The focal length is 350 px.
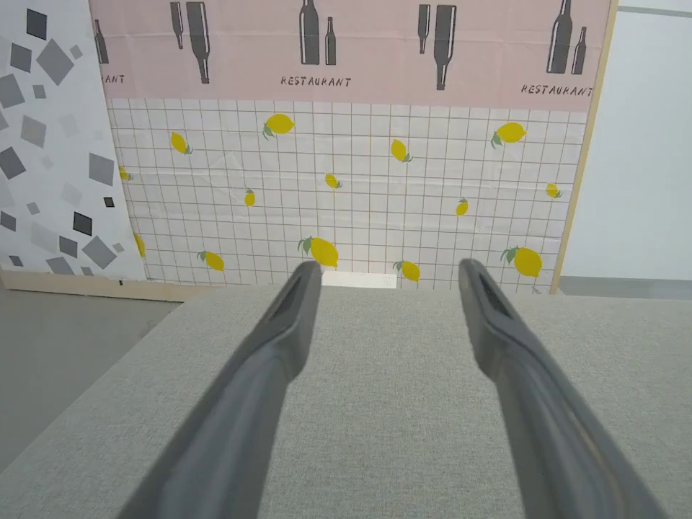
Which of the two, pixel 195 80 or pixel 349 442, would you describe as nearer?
pixel 349 442

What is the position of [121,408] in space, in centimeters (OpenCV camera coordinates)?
(-20.1, 13.4, 33.1)

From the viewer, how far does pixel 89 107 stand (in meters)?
0.94

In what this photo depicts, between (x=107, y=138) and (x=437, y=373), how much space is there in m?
1.05

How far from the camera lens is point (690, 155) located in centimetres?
92.7

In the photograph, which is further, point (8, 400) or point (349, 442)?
point (8, 400)

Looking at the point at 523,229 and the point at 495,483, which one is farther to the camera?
the point at 523,229

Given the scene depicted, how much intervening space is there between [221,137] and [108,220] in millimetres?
448

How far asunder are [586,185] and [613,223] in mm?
163

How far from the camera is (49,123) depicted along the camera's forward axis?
0.97 meters

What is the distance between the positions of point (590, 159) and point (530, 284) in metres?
0.42

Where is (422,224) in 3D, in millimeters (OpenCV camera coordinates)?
(211, -97, 950)

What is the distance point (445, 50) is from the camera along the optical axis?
2.537ft

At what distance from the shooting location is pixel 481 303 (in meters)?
0.09

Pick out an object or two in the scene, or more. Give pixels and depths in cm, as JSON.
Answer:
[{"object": "pink bottle banner", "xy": [362, 44], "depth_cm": 79.3}, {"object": "lemon-print screen", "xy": [348, 187], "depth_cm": 93.6}]

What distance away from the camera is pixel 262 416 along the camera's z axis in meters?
0.07

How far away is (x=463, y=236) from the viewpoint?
94.8cm

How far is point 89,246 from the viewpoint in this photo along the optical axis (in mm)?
1117
